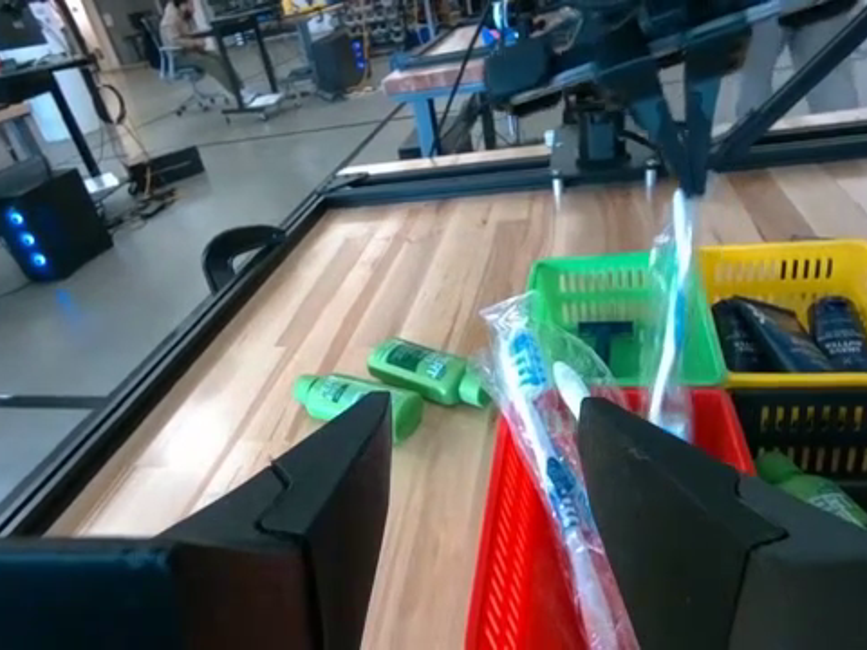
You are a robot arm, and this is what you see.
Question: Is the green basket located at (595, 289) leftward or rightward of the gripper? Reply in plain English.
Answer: Right.

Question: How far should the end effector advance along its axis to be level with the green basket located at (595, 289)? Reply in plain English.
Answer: Approximately 33.9 cm.

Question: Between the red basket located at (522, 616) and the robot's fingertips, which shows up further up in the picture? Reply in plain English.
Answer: The robot's fingertips are further up in the picture.

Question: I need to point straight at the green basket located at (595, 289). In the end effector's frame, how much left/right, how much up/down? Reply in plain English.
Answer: The in-plane displacement from the gripper axis to the green basket located at (595, 289) amounts to 11.2 cm to the right and 7.0 cm down.

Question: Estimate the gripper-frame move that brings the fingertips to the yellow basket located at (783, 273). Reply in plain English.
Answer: It's 23.4 cm to the right, 4.7 cm down and 30.3 cm forward.

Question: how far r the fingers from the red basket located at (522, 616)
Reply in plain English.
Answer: About 18.0 cm straight-line.

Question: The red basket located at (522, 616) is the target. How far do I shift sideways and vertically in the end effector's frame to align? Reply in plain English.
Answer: To line the gripper up with the red basket located at (522, 616) in its own frame, it should move 2.7 cm to the right and 14.8 cm down.

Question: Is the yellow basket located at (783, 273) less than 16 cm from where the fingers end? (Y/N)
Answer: N

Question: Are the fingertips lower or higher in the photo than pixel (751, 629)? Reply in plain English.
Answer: In the photo, the fingertips appear higher than pixel (751, 629).

